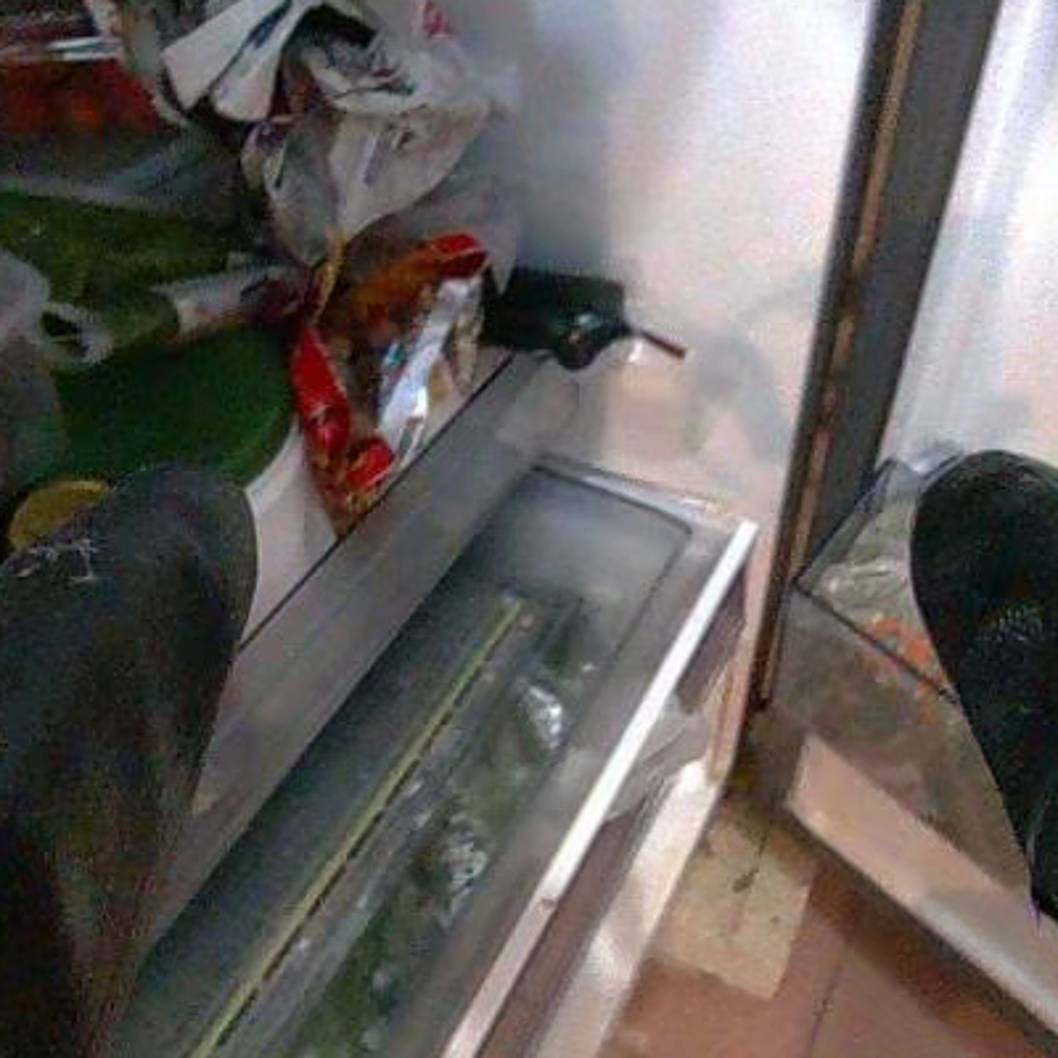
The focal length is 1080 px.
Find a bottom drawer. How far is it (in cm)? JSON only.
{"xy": [347, 958], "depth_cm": 46.7}
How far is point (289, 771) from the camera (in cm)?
51.4
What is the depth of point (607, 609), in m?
0.594
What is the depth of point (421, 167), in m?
0.452
